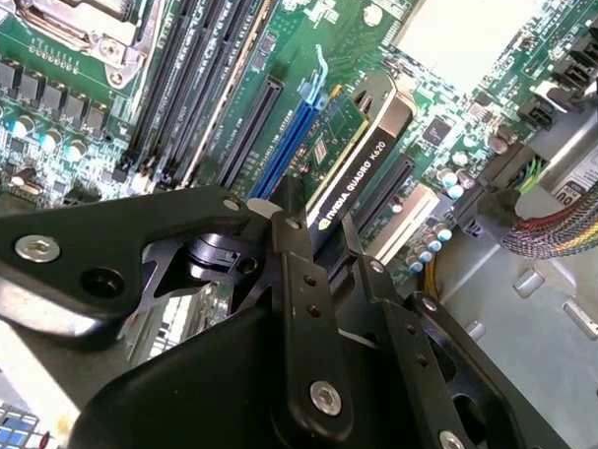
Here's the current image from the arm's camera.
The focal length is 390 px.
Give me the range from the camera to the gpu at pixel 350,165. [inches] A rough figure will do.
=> It's 5 inches away.
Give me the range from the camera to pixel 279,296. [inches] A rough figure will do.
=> It's 3 inches away.
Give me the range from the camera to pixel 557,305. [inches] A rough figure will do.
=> It's 7 inches away.
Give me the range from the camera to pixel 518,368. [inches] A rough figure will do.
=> It's 7 inches away.
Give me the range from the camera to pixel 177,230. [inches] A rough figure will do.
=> It's 4 inches away.
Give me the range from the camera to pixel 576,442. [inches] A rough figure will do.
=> It's 6 inches away.
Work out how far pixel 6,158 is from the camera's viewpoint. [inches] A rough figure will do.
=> About 8 inches from the camera.
